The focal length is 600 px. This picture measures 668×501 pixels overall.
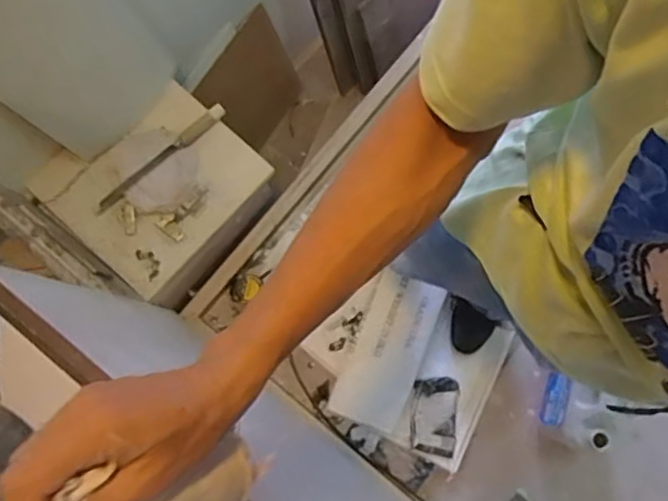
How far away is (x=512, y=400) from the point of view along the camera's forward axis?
1285 millimetres

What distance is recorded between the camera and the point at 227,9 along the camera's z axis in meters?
1.37

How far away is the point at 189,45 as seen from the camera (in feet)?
4.37

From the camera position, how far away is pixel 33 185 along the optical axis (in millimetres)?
1237

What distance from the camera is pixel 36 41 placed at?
1013mm

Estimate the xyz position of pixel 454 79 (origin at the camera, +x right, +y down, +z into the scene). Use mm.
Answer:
(67, -94, 332)

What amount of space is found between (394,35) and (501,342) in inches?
35.55

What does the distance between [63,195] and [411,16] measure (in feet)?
3.33

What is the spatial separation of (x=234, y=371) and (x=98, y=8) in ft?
2.98

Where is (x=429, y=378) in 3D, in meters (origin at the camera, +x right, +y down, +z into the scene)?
(0.206, 0.275, 1.296)

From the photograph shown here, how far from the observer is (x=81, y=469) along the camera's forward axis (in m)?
0.32

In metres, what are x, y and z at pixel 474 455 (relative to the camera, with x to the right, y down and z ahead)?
(0.296, 0.430, 1.254)

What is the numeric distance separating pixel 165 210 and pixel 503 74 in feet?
3.23

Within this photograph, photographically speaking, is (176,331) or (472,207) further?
(176,331)

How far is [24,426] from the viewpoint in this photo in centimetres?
62.5

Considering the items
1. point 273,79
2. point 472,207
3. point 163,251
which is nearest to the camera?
point 472,207

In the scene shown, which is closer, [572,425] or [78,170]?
[572,425]

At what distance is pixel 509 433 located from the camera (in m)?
1.27

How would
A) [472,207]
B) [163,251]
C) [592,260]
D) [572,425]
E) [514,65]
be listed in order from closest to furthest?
[514,65] → [592,260] → [472,207] → [572,425] → [163,251]

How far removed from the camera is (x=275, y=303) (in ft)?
1.29

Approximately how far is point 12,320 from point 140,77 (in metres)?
0.74

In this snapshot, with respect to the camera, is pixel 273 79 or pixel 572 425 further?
pixel 273 79

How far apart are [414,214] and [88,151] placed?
3.368 feet
